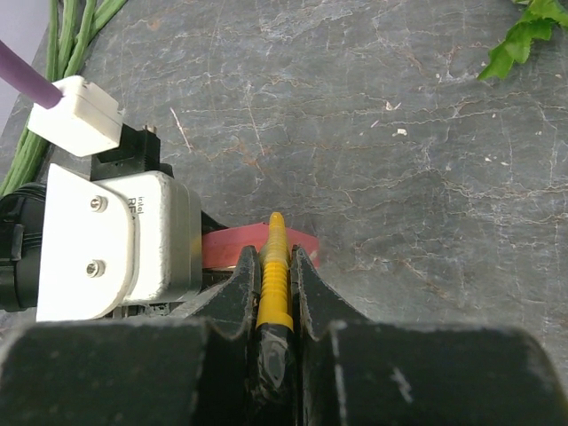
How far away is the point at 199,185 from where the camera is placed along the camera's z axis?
34.8 centimetres

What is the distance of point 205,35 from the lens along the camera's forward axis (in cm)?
39.1

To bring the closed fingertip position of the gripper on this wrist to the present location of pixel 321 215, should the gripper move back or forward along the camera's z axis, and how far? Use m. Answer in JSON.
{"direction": "forward", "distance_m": 0.136}

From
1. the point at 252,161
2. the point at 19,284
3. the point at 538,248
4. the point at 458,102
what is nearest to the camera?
the point at 19,284

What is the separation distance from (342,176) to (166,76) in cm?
25.6

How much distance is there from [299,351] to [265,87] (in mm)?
297

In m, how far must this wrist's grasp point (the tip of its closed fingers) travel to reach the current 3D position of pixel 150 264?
0.060

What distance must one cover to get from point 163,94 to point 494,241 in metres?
0.362

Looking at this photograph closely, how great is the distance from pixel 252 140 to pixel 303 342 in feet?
0.902

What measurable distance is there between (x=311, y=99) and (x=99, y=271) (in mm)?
257

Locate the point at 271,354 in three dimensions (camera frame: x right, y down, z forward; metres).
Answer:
(-0.003, 0.032, 0.078)

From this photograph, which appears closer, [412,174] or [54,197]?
[54,197]

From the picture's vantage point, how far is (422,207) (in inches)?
9.96

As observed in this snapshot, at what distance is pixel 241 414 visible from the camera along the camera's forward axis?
2.74 inches

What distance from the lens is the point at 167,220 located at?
106 millimetres

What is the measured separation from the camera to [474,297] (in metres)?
0.227

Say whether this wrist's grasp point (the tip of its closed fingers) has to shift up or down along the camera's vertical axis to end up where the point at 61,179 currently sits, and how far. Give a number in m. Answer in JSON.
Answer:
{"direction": "up", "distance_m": 0.029}

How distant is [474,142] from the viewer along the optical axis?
24.7 centimetres

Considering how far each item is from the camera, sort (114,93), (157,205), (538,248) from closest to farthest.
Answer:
(157,205)
(538,248)
(114,93)

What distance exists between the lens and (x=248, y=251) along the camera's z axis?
142 mm

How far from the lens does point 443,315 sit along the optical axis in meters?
0.233

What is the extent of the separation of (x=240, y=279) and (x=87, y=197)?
55mm

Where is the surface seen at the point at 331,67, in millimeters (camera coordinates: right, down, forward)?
(44, -132, 311)

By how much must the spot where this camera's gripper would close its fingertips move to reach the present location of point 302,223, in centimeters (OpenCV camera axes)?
(1.9, -1.0, 14.2)

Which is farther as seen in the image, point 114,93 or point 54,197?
point 114,93

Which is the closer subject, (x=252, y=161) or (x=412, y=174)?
(x=412, y=174)

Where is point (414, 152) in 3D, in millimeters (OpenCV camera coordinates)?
(101, -47, 264)
